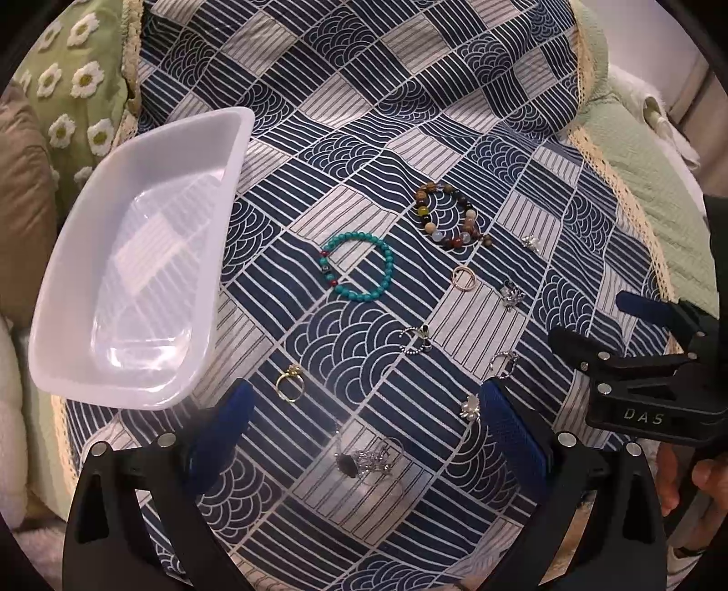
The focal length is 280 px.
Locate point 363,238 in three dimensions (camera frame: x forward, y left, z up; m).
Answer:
(0.233, 0.000, 0.054)

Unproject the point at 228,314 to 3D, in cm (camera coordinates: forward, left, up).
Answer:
(20.1, 10.6, -0.9)

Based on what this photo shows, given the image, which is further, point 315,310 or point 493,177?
point 493,177

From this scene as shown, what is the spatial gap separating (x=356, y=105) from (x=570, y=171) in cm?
32.0

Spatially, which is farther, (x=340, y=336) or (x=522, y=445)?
(x=340, y=336)

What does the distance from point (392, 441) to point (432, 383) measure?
50mm

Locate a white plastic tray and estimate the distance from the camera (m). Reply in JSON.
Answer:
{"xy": [150, 255], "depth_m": 0.217}

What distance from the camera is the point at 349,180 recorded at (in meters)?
0.264

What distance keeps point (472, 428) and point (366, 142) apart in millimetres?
313

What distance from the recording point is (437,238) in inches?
9.33

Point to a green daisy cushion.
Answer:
[78, 87]

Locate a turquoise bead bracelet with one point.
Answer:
[360,266]

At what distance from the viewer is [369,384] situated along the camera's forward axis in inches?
7.42

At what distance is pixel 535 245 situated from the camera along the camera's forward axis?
246 millimetres

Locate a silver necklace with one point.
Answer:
(366,459)

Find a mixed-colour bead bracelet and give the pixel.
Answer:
[448,216]

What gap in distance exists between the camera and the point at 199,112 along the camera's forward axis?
0.887ft

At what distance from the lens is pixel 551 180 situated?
28.1 centimetres

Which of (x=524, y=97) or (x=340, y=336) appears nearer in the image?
(x=340, y=336)

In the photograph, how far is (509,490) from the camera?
15.8 centimetres

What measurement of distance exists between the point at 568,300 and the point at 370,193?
0.739ft

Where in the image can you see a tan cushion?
(23,182)

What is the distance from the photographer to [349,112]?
0.317 meters
